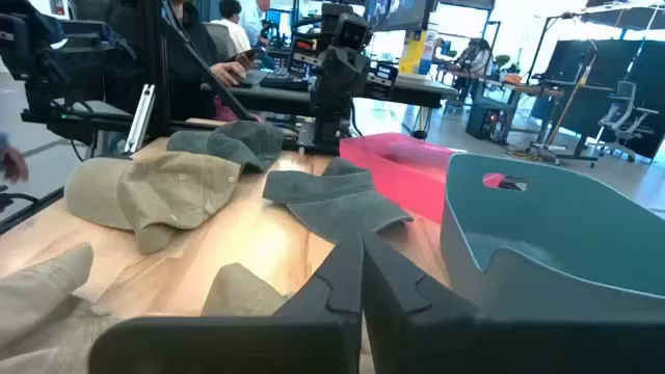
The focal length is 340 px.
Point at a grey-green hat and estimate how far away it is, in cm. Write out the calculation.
Pixel: (230, 141)
Edges: (181, 131), (279, 152)
Size in pixels = sqrt((279 - 181)^2 + (152 - 131)^2) = 100 px
Real size ≈ 18.7 cm
Distance from the camera = focal length * real size / size in pixels = 340 * 18.7 / 100 = 63.6 cm
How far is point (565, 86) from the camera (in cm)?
403.2
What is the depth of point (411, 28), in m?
0.976
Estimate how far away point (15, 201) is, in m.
0.401
